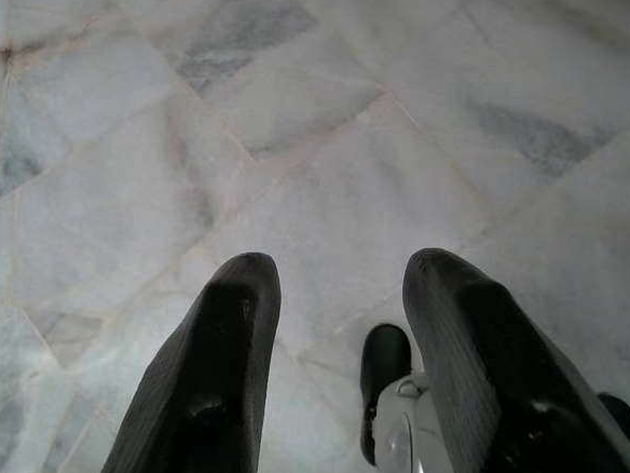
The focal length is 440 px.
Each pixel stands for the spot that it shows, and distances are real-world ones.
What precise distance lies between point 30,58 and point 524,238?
3.098 ft

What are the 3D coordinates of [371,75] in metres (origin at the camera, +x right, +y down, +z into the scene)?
(0.096, -0.274, 0.748)

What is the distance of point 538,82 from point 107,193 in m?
0.77

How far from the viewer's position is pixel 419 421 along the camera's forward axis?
32.2cm

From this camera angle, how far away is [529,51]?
2.573ft

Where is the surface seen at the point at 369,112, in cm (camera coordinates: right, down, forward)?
(9.1, -20.6, 73.4)

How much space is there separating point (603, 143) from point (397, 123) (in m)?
0.33

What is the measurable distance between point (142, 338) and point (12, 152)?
430 millimetres

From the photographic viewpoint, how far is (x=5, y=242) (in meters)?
0.76

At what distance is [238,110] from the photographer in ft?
2.49

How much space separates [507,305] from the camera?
71 mm

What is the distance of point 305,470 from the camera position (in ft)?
2.10

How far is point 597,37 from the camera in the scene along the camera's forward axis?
0.82m

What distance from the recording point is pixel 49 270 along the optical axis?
0.74 meters

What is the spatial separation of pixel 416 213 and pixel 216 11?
52.2cm

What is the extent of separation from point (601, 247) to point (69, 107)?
928mm

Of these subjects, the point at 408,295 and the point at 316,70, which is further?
the point at 316,70

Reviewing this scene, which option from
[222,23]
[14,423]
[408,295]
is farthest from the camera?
[222,23]

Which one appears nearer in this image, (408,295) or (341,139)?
(408,295)

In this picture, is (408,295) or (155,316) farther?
(155,316)

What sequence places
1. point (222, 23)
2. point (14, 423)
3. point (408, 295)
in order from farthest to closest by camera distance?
1. point (222, 23)
2. point (14, 423)
3. point (408, 295)

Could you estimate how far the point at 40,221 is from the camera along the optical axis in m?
0.76

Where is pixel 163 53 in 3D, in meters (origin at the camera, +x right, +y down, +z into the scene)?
(-0.278, -0.335, 0.803)
